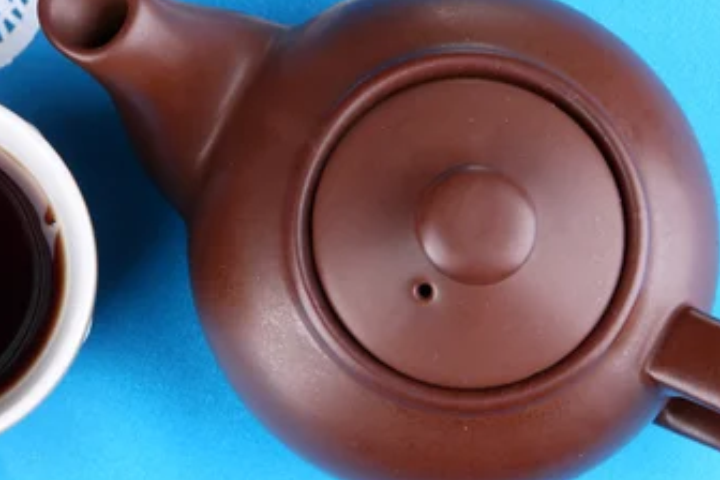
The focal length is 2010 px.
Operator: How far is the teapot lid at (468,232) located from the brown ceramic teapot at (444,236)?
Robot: Approximately 0.2 inches.
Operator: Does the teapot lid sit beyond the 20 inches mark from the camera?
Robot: No.
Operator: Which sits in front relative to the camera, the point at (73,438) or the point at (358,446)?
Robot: The point at (358,446).
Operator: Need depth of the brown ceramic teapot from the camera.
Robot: Approximately 15.4 inches.
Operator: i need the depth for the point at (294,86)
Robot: Approximately 17.5 inches.
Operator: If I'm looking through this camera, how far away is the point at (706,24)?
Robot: Approximately 21.3 inches.
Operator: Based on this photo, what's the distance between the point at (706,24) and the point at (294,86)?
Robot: Approximately 5.8 inches.
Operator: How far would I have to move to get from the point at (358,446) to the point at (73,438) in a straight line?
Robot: Approximately 4.6 inches.
